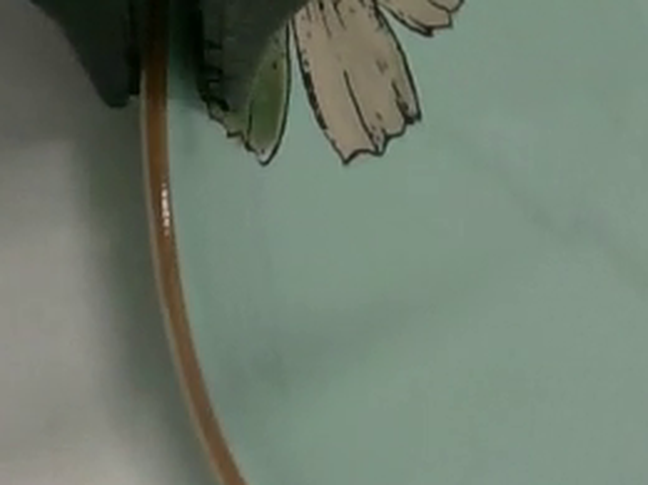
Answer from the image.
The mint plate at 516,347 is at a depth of 19.9 cm.
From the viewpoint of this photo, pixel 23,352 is 13.4 cm away.
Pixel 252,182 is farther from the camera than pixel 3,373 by 2.2 cm.
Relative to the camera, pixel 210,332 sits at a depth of 14.5 cm.
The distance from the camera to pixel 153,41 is 13.8 cm.
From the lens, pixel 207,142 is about 14.7 cm away.
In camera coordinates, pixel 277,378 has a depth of 15.3 cm.
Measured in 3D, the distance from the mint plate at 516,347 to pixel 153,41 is 9.9 cm.
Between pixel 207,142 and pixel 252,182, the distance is 1.1 cm.
